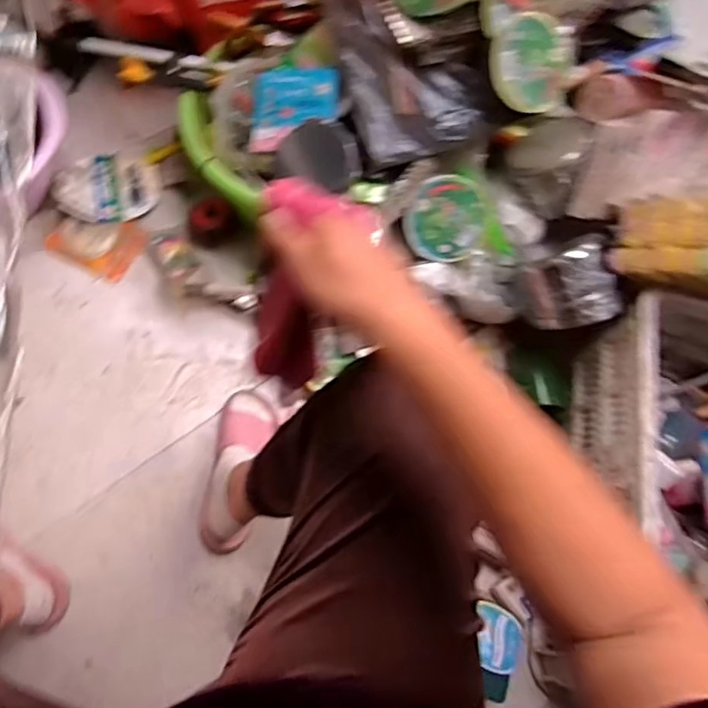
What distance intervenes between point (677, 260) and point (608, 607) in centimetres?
63.9

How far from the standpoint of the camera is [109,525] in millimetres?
860

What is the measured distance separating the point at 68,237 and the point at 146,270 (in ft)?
0.543

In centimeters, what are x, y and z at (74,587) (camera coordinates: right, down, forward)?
(-40.9, 33.5, 81.9)

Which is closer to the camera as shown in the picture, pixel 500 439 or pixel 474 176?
pixel 500 439

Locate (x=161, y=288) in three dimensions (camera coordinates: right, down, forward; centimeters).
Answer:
(-36.5, -12.5, 102.5)

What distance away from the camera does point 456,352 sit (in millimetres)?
384

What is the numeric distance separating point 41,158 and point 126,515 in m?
0.614

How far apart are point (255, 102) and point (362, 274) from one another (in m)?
0.691

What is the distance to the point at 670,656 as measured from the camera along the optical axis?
0.326m

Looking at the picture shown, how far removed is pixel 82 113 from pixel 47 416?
0.740 m

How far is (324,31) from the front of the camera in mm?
893

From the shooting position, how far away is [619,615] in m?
0.340

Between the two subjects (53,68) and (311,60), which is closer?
(311,60)

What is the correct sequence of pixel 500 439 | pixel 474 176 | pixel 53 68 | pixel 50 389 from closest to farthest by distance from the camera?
1. pixel 500 439
2. pixel 50 389
3. pixel 474 176
4. pixel 53 68

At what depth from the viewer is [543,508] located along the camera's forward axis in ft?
1.195

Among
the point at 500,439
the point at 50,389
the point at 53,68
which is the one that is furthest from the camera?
the point at 53,68

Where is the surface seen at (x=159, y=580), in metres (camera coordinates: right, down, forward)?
(-0.295, 0.333, 0.864)

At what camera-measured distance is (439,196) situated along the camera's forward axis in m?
0.924

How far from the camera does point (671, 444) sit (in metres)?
0.930

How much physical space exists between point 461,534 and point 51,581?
60.1 centimetres

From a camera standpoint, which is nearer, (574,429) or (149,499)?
(149,499)

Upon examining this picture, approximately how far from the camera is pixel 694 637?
327mm
